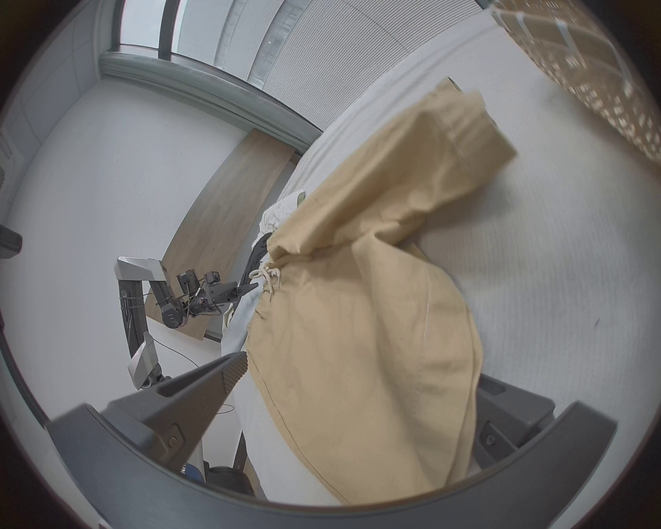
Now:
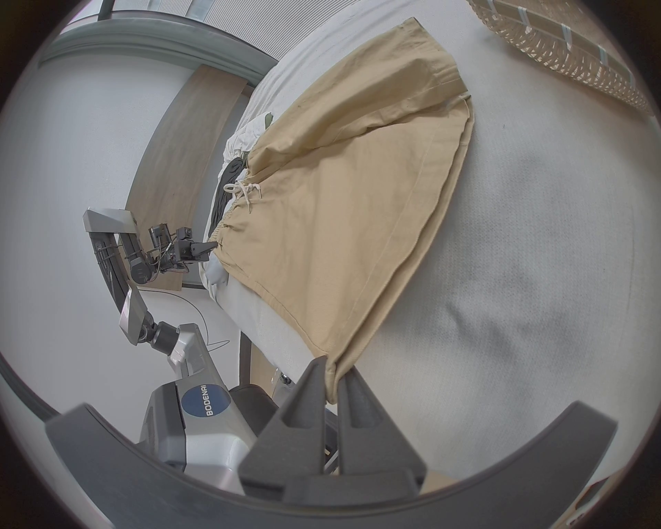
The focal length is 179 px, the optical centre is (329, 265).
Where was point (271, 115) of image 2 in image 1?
[304, 194]
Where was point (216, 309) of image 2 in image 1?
hidden
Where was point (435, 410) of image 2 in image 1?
out of view
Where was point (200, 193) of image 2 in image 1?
[239, 252]
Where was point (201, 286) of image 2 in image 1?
[220, 341]
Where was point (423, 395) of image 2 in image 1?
out of view
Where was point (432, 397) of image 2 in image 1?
out of view
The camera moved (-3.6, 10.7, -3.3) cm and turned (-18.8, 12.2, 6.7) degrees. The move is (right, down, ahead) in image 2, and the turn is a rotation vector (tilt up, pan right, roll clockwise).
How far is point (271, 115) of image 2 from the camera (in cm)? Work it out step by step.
Match in image 1: (304, 194)
Lens distortion: too large to triangulate
Depth by eye ≈ 44.6 cm
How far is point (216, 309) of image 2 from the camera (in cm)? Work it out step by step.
Match in image 1: hidden, so can't triangulate
Depth by eye ≈ 104.0 cm
